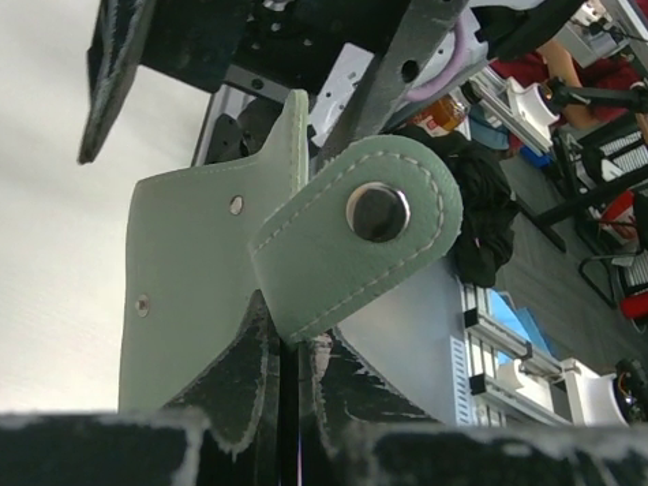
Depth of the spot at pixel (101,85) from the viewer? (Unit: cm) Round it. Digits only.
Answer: 21
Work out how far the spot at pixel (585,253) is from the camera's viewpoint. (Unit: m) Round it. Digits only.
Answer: 4.12
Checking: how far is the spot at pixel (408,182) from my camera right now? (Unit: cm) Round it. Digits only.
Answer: 9
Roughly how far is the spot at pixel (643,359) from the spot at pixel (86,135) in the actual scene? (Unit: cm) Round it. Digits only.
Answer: 445
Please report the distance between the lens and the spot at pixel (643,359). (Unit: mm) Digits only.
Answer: 3996
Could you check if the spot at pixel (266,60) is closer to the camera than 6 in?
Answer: nope
